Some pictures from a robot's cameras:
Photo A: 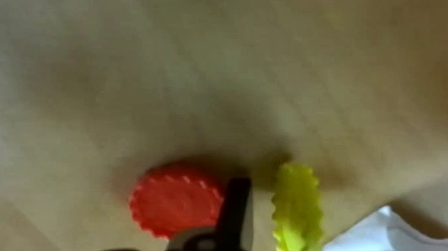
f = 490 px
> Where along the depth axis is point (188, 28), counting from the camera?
5.0 inches
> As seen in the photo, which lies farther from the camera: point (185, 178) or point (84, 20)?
point (185, 178)
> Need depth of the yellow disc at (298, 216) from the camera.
5.7 inches
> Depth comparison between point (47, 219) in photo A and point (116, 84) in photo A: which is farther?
point (47, 219) in photo A
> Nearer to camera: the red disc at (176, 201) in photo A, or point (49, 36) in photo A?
point (49, 36) in photo A
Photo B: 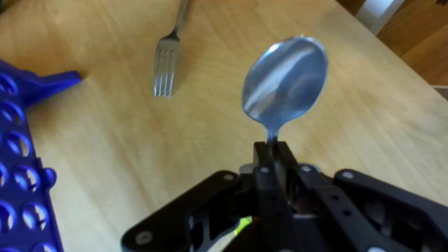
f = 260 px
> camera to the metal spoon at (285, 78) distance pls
5.5 inches
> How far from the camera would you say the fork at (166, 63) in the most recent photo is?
12.2 inches
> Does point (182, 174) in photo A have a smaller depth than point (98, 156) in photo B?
yes
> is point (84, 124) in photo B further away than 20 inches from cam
no
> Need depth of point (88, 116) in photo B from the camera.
12.6 inches
